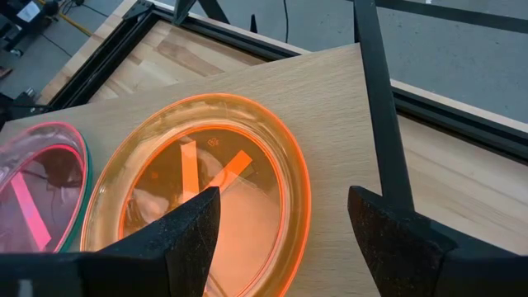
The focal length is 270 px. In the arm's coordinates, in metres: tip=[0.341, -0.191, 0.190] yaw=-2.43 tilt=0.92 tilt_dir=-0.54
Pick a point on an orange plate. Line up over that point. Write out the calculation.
Orange plate: pixel (213, 141)
Where the gripper would land: (313, 221)
Offset right in the image ≈ -0.067 m
Offset up in the image ≈ 0.062 m
Image right, in the arm's axes = (cos(yaw), sin(yaw)) = (cos(-2.43), sin(-2.43)) = (-0.757, -0.653)
Image up, in the arm's axes = (-sin(yaw), cos(yaw)) = (0.653, -0.757)
Move = offset right × image right + offset up × image up = -0.067 × (-0.757, -0.653) + 0.062 × (0.653, -0.757) = (0.091, -0.003) m
Target = tip + move = (0.341, -0.191) + (0.091, -0.003) = (0.432, -0.194) m
Distance to move = √(0.091² + (-0.003)²) = 0.091 m
Lined up to begin with (within 0.02 m)? 0.091 ≥ 0.02, so no
